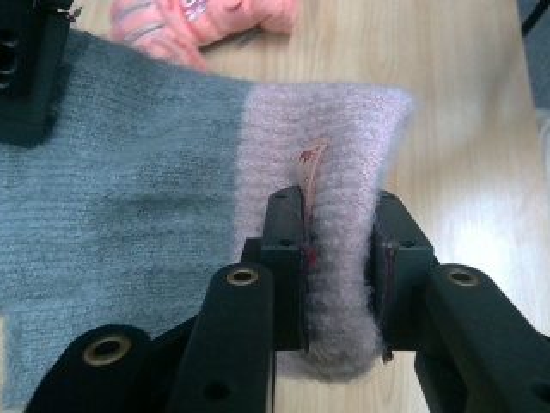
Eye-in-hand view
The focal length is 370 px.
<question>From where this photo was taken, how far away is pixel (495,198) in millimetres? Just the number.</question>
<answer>286</answer>
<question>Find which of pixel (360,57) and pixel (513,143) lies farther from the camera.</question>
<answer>pixel (360,57)</answer>
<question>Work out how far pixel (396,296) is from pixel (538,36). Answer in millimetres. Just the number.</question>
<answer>1241</answer>
